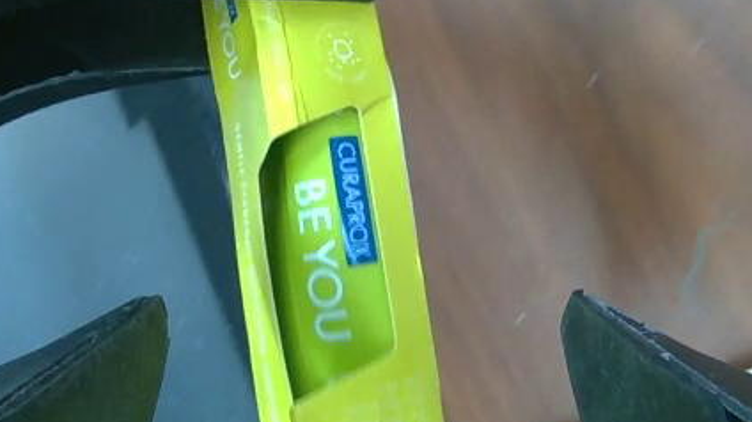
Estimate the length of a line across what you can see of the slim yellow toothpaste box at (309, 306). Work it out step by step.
Physical size ≈ 4.6 cm
Edge pixels: (246, 315), (424, 291)
Apparent size = √((424 - 246)² + (315 - 291)²) = 180 px
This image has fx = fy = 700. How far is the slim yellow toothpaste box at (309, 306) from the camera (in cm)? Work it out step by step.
Depth = focal length × physical size / apparent size = 700 × 4.6 / 180 = 17.9 cm
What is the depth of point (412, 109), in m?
0.379
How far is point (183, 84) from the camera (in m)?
0.458
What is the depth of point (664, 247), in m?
0.316
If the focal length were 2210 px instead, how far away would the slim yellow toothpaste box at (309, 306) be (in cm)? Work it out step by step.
Depth = focal length × physical size / apparent size = 2210 × 4.6 / 180 = 56.5 cm
